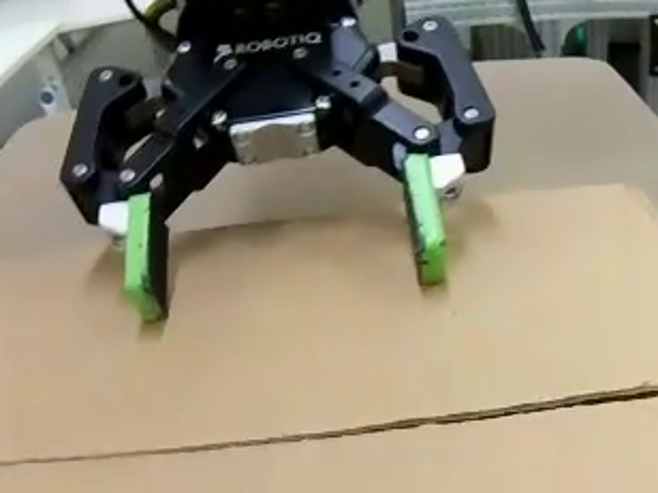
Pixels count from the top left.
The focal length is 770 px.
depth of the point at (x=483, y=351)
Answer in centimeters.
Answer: approx. 21.6 cm
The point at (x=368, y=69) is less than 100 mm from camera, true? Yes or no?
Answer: no
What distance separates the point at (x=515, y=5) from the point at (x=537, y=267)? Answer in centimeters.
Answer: approx. 138.9 cm
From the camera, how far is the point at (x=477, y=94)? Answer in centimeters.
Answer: approx. 26.2 cm
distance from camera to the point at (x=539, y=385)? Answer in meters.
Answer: approx. 0.202 m
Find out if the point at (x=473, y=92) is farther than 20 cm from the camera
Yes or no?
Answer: yes
